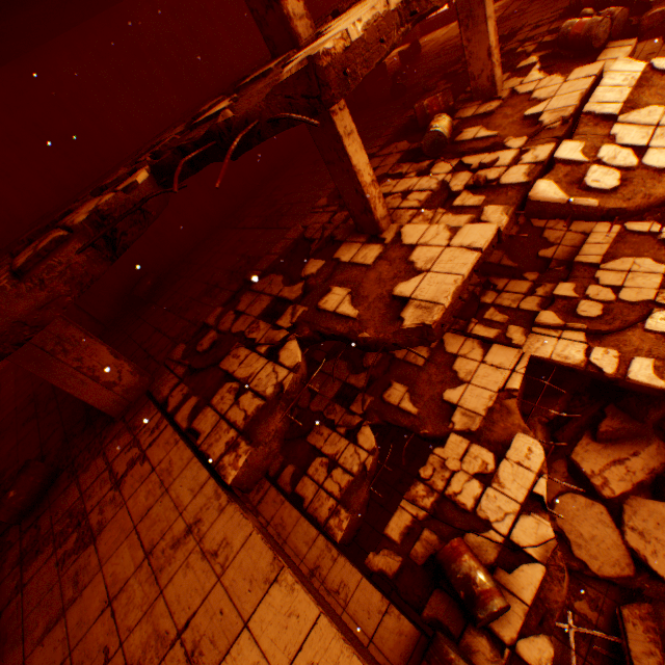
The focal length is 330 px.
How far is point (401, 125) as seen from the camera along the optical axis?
9.52 metres

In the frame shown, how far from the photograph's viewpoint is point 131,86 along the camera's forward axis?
932cm

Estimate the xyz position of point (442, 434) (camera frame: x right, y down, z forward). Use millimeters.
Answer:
(2169, 2025, 6578)

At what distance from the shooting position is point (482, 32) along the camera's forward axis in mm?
7074

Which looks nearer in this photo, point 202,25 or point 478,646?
point 478,646

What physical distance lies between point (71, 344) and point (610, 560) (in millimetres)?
10390

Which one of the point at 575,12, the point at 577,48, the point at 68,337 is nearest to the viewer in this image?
the point at 68,337

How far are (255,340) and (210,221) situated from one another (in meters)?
7.46

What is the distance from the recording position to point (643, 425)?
6.50 m

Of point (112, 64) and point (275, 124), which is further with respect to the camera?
point (112, 64)

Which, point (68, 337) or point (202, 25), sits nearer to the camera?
point (68, 337)

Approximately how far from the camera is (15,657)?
13.1 feet

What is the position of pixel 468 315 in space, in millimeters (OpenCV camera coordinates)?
(3326, -421, 8156)

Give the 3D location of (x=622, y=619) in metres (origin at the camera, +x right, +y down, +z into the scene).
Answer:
(4.97, 4.92, 5.69)

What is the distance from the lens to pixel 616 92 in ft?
19.0

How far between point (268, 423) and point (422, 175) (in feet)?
20.1

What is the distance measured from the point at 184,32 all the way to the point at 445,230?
1054 cm

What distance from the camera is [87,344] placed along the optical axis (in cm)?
578

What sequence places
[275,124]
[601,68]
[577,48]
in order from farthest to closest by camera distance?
[577,48] → [601,68] → [275,124]

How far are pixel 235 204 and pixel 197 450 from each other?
31.4 feet

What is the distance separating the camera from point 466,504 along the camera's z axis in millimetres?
5551

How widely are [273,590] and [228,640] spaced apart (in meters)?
0.56

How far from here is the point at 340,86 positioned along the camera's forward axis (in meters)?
2.55
